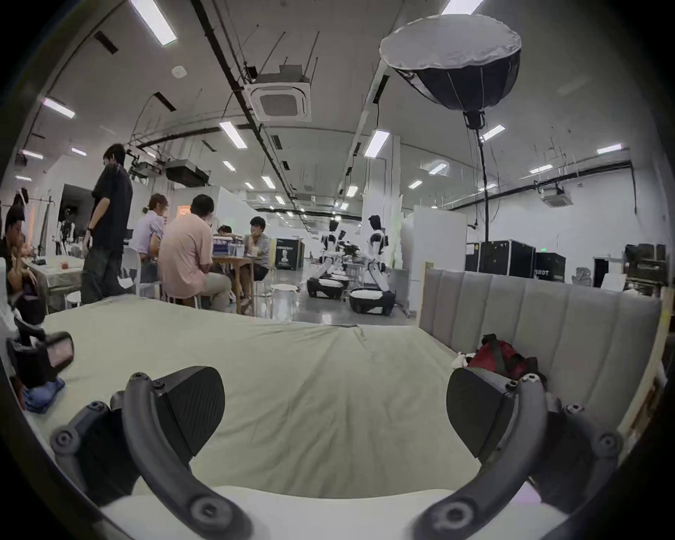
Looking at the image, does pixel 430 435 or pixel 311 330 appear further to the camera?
pixel 311 330

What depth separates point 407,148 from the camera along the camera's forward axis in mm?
5797

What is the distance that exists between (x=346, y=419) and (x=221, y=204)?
296.57 inches

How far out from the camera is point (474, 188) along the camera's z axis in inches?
247.95

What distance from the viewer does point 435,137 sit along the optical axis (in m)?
4.822

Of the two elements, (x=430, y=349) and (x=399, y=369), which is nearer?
(x=399, y=369)

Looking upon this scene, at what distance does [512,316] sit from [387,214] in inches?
221.90

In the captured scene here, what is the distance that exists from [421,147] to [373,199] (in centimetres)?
274.7

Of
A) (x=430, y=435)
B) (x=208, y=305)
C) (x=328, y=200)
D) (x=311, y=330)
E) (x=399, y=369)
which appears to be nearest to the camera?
(x=430, y=435)

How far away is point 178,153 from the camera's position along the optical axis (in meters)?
4.645

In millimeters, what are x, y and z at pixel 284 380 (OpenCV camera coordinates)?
(-151, 312, 501)

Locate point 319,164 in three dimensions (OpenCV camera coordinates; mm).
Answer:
(-683, -4057, 6970)

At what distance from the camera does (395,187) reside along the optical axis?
569.9cm

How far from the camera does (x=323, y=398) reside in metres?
0.447

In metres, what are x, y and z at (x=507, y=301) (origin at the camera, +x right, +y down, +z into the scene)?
(0.560, 0.101, 0.497)

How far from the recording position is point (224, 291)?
1.608 meters

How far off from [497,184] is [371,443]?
8.273 metres

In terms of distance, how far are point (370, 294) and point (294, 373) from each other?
250.9 centimetres

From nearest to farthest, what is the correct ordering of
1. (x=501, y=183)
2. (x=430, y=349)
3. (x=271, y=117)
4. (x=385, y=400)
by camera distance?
1. (x=385, y=400)
2. (x=430, y=349)
3. (x=271, y=117)
4. (x=501, y=183)

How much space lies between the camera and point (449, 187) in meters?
6.583

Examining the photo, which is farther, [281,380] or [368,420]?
[281,380]

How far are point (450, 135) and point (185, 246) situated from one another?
680.4 cm

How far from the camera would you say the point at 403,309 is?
324.7 centimetres
